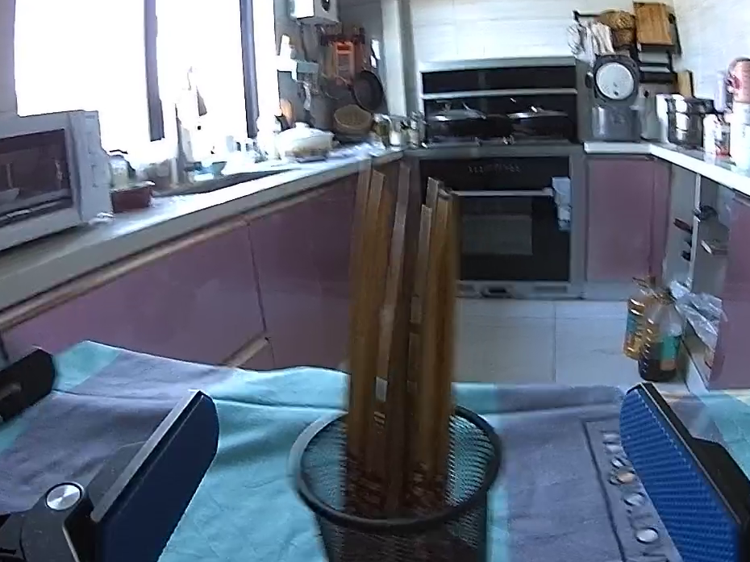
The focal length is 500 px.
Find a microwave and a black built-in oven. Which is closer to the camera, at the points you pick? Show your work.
Microwave: at (34, 176), depth ≈ 75.4 cm
Black built-in oven: at (514, 202), depth ≈ 246.4 cm
Depths: 75.4 < 246.4
Closer to the camera: microwave
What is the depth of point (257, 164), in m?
2.240
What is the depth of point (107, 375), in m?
0.465
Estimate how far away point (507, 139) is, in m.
2.518
